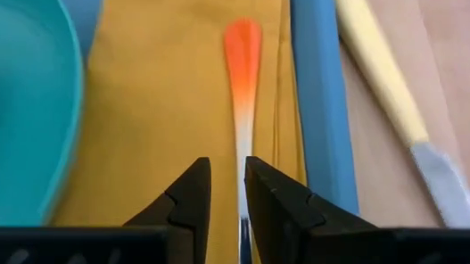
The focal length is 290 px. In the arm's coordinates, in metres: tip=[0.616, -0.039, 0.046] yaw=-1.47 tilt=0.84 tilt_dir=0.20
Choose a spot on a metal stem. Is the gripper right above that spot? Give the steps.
Metal stem: pixel (243, 149)
Going straight down, the gripper lands at: (227, 184)
Offset right in the image: about 0.009 m
Offset up in the image: about 0.016 m
Image right, in the arm's axes = (cos(yaw), sin(yaw)) = (cos(-1.47), sin(-1.47)) = (0.101, -0.995)
Image up, in the arm's axes = (-sin(yaw), cos(yaw)) = (0.995, 0.101)
Move = offset right * image right + offset up * image up = 0.009 * (0.101, -0.995) + 0.016 * (0.995, 0.101) = (0.017, -0.007) m
Target = tip + move = (0.616, -0.039) + (0.017, -0.007) = (0.633, -0.046) m
Length of the move = sqrt(0.017^2 + (-0.007)^2) = 0.018 m
Lined up (within 0.02 m)? 0.018 < 0.02, so yes
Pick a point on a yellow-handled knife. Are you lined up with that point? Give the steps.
Yellow-handled knife: pixel (380, 72)
Going straight down, the gripper lands at: (227, 184)
Offset right in the image: about 0.083 m
Offset up in the image: about 0.057 m
Image right, in the arm's axes = (cos(yaw), sin(yaw)) = (cos(-1.47), sin(-1.47)) = (0.101, -0.995)
Image up, in the arm's axes = (-sin(yaw), cos(yaw)) = (0.995, 0.101)
Move = offset right * image right + offset up * image up = 0.083 * (0.101, -0.995) + 0.057 * (0.995, 0.101) = (0.065, -0.077) m
Target = tip + move = (0.616, -0.039) + (0.065, -0.077) = (0.681, -0.116) m
Length of the move = sqrt(0.065^2 + (-0.077)^2) = 0.101 m
Lined up (within 0.02 m)? 0.101 >= 0.02, so no
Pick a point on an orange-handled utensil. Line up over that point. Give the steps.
Orange-handled utensil: pixel (242, 62)
Going straight down, the gripper lands at: (227, 184)
Offset right in the image: about 0.012 m
Offset up in the image: about 0.064 m
Image right, in the arm's axes = (cos(yaw), sin(yaw)) = (cos(-1.47), sin(-1.47)) = (0.101, -0.995)
Image up, in the arm's axes = (-sin(yaw), cos(yaw)) = (0.995, 0.101)
Move = offset right * image right + offset up * image up = 0.012 * (0.101, -0.995) + 0.064 * (0.995, 0.101) = (0.065, -0.005) m
Target = tip + move = (0.616, -0.039) + (0.065, -0.005) = (0.681, -0.044) m
Length of the move = sqrt(0.065^2 + (-0.005)^2) = 0.065 m
Lined up before the move (within 0.02 m)? 0.065 >= 0.02, so no
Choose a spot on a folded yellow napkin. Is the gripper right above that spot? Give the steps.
Folded yellow napkin: pixel (170, 81)
Going straight down, the gripper lands at: (227, 184)
Offset right in the image: about -0.028 m
Offset up in the image: about 0.057 m
Image right, in the arm's axes = (cos(yaw), sin(yaw)) = (cos(-1.47), sin(-1.47)) = (0.101, -0.995)
Image up, in the arm's axes = (-sin(yaw), cos(yaw)) = (0.995, 0.101)
Move = offset right * image right + offset up * image up = -0.028 * (0.101, -0.995) + 0.057 * (0.995, 0.101) = (0.054, 0.034) m
Target = tip + move = (0.616, -0.039) + (0.054, 0.034) = (0.670, -0.005) m
Length of the move = sqrt(0.054^2 + 0.034^2) = 0.064 m
Lined up (within 0.02 m)? 0.064 >= 0.02, so no
